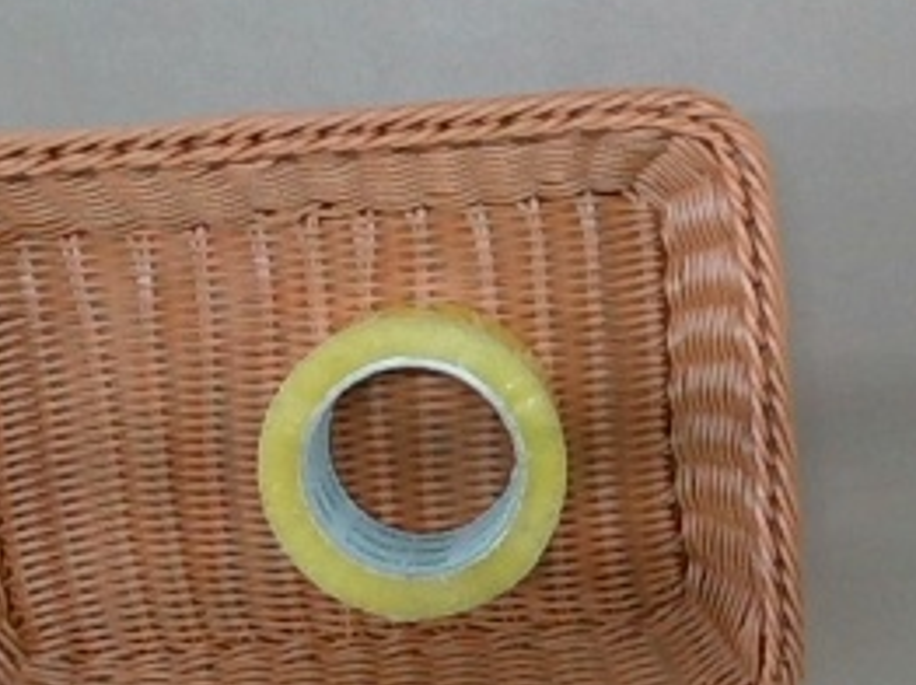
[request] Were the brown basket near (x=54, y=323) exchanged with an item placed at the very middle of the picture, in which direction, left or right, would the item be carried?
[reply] left
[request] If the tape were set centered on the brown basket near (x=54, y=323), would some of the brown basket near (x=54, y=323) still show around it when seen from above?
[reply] yes
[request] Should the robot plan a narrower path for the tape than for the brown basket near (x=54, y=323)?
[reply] yes
